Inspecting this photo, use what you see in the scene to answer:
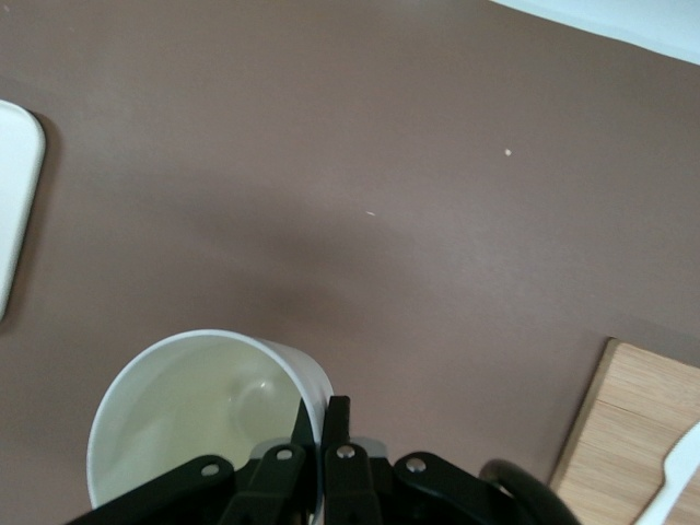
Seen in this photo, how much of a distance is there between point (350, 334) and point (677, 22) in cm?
37.0

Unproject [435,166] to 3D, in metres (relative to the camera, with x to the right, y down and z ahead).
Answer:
(0.071, -0.083, 0.361)

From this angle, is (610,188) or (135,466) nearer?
(135,466)

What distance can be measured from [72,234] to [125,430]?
0.309 metres

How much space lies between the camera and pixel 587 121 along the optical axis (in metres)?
0.350

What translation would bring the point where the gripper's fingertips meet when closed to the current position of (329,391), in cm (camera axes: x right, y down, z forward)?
(0.1, -0.6, 1.7)

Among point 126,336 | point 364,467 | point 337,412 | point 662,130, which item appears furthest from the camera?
point 126,336

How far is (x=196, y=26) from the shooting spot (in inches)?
14.66

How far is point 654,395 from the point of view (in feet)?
1.117

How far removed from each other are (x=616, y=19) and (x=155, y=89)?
39.7 centimetres

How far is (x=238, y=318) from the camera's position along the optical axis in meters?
0.380

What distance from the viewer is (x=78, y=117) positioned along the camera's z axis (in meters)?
0.384

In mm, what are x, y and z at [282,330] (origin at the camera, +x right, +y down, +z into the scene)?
(-62, 59, 377)

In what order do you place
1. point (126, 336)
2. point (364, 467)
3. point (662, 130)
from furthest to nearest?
point (126, 336) → point (662, 130) → point (364, 467)

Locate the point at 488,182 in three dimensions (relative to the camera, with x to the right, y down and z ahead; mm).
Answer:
(115, -70, 358)

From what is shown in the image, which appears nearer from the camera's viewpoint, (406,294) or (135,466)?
(135,466)

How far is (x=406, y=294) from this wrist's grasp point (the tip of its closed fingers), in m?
0.214

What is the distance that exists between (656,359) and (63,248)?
0.526m

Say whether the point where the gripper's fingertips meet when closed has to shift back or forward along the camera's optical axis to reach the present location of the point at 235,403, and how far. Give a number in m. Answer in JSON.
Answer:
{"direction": "forward", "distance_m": 0.048}

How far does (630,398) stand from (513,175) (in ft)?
0.677

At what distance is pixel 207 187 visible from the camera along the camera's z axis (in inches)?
14.86

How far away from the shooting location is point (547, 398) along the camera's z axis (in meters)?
0.361

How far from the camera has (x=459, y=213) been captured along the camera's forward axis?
0.361 metres

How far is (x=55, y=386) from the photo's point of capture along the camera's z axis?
15.64 inches

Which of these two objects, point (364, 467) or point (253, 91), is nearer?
point (364, 467)

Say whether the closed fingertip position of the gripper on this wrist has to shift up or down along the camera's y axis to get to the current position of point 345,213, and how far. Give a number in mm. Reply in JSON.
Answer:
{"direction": "up", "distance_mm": 104}

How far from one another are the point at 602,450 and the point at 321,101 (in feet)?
1.237
